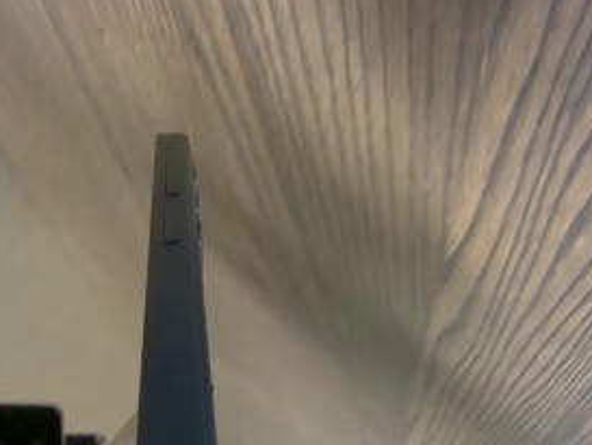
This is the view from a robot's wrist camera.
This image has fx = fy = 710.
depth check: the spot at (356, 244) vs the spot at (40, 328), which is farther the spot at (40, 328)
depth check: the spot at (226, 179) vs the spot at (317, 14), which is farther the spot at (226, 179)
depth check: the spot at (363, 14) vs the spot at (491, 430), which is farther the spot at (491, 430)
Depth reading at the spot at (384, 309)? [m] 0.374 meters
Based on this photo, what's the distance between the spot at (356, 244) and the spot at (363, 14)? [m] 0.136 meters
